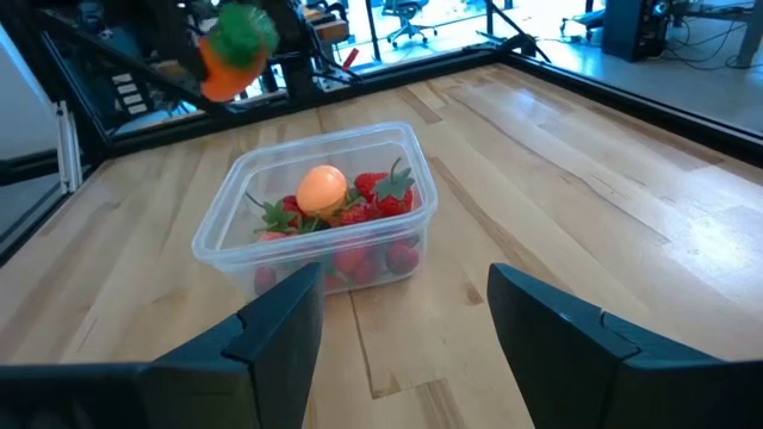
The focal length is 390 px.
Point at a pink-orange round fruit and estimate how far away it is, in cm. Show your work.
Location: (322, 188)
Edge pixels: (300, 181), (345, 203)
Apparent size = √((345 − 300)² + (203 − 181)²) = 50 px
True size ≈ 4.1 cm
Distance = focal length × true size / apparent size = 390 × 4.1 / 50 = 32.0 cm
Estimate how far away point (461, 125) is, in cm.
51.0
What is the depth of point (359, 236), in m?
0.240
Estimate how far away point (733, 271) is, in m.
0.242
